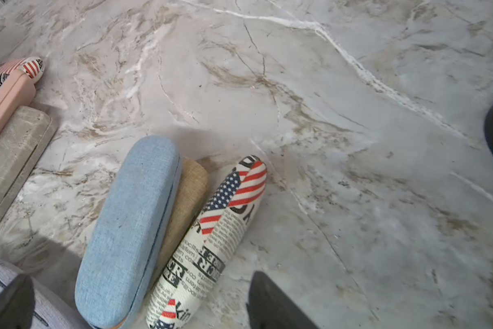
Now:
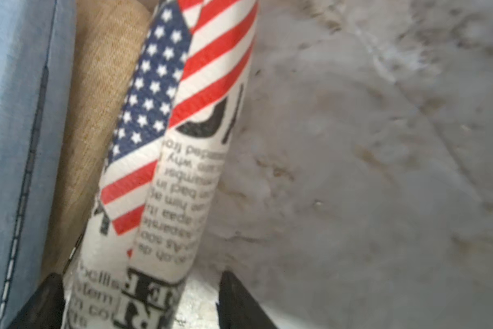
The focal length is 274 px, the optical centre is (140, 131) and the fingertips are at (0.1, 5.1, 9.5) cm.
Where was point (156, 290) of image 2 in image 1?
[210, 257]
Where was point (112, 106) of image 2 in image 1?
[190, 204]
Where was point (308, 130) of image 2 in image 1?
[273, 230]
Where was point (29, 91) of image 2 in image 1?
[167, 192]
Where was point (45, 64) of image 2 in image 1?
[172, 184]
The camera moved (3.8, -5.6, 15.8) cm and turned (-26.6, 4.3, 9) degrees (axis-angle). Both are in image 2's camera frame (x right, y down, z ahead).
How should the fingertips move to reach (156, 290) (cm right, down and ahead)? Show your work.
In image 1: (210, 257)
Lens distortion: small
Corrected for the turn = (210, 257) rotated by (26.6, -4.3, -9) degrees = (191, 112)
Shift in y = 112 − 290 = -178 px
Pixels from centre = 112 − 131 = -19 px
Depth = (focal length × move down − pixels from centre × move ahead) ÷ shift = (274 × (-5.6) − (-19) × 15.8) ÷ (-178) = (-1534.4 − (-300.2)) ÷ (-178) = -1234.2 ÷ (-178) = 6.9 cm
Right of the camera ≈ 0.4 cm
Down from the camera ≈ 3.8 cm
From the fingertips = (right, down, depth) − fingertips = (0.4, 3.8, 6.9) − (0.1, 5.1, 9.5) = (0.3, -1.3, -2.6) cm
Between the fingers? no
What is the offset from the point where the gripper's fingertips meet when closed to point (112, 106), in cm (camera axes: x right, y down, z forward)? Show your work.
In image 1: (190, 204)
Lens distortion: small
Corrected for the turn = (190, 204) rotated by (26.6, -4.3, -9) degrees = (169, 68)
Shift in x = 169 − 112 = 57 px
Pixels from centre = 169 − 140 = 29 px
Depth = (focal length × move right − pixels from centre × move ahead) ÷ shift = (274 × 3.8 − 29 × 15.8) ÷ 57 = (1041.2 − 458.2) ÷ 57 = 583 ÷ 57 = 10.2 cm
Right of the camera = (x − centre x) × depth ÷ focal length = (112 − 140) × 10.2 ÷ 274 = -1.0 cm
Down from the camera = (y − centre y) × depth ÷ focal length = (106 − 131) × 10.2 ÷ 274 = -0.9 cm
From the fingertips = (right, down, depth) − fingertips = (-1.0, -0.9, 10.2) − (0.1, 5.1, 9.5) = (-1.1, -6.0, 0.7) cm
Between the fingers? no
